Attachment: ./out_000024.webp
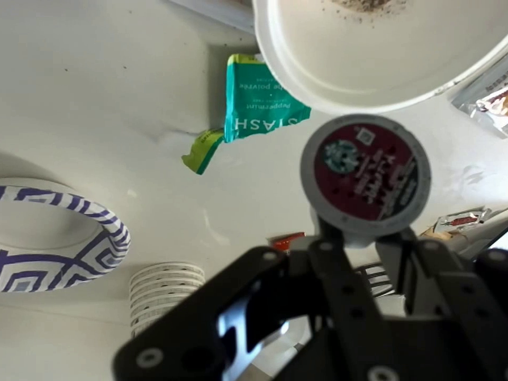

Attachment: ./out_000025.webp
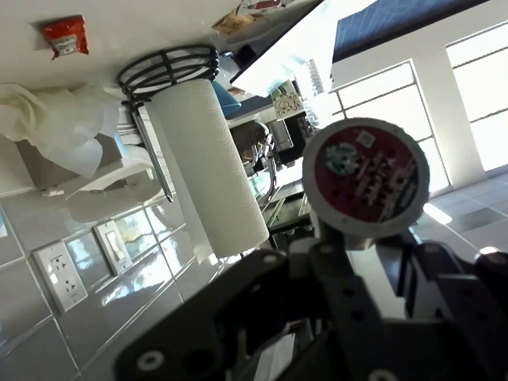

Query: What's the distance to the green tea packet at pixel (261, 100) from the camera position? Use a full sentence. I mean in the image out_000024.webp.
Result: The green tea packet at pixel (261, 100) sits 274 millimeters from the camera.
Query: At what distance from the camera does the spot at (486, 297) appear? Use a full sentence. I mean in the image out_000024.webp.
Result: The camera is separated from the spot at (486, 297) by 91 millimeters.
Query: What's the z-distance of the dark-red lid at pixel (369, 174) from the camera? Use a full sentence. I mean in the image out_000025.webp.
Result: The distance from the camera to the dark-red lid at pixel (369, 174) is 138 millimeters.
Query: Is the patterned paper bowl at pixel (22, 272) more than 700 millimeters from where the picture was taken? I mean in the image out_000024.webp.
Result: no
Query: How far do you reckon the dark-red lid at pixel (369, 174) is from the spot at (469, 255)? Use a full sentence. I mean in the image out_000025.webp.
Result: The distance separating the dark-red lid at pixel (369, 174) and the spot at (469, 255) is roughly 3306 millimeters.
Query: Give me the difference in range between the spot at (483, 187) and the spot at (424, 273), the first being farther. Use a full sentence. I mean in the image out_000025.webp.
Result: Seen from the camera, the spot at (483, 187) lies further off than the spot at (424, 273) by about 4025 millimeters.
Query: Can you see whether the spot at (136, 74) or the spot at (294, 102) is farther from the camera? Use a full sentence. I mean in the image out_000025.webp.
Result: Checking the spot at (136, 74) against the spot at (294, 102), the farther from the camera turns out to be the spot at (294, 102).
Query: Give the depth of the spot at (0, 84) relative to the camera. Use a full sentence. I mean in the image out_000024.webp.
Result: In camera coordinates, the spot at (0, 84) has a depth of 239 millimeters.
